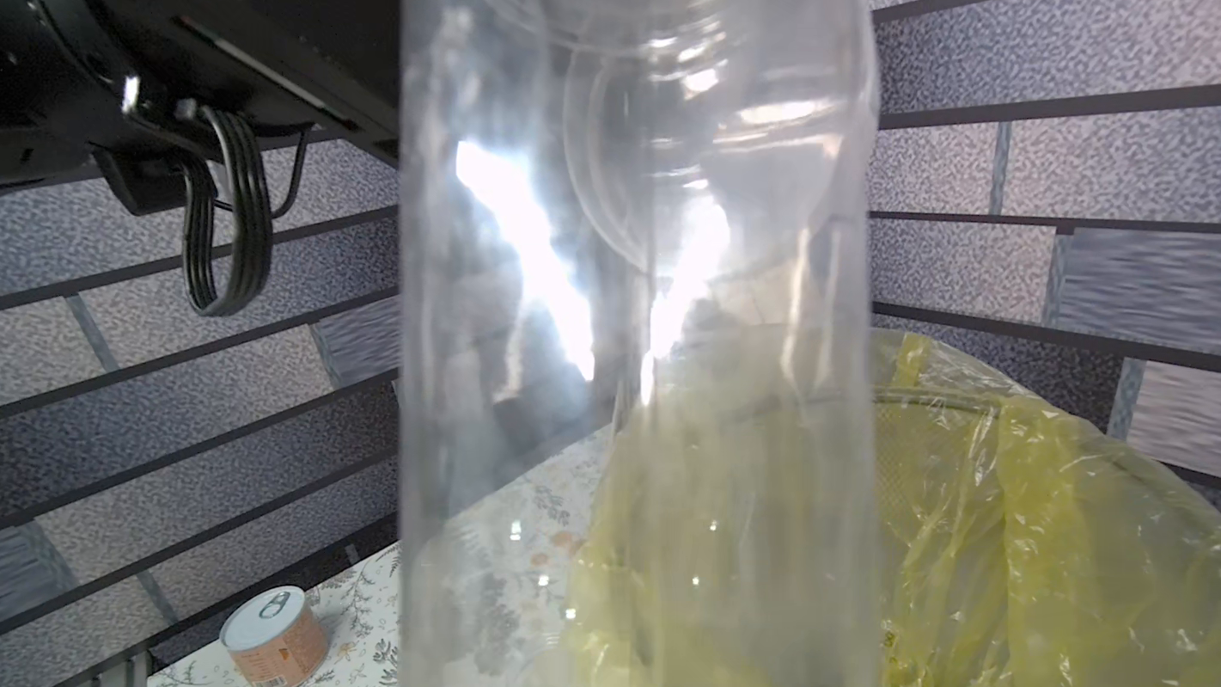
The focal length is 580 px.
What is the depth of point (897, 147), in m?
0.571
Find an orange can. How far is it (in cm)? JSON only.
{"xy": [272, 635], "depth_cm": 54.9}
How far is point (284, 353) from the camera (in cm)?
65.8
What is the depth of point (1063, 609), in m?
0.268
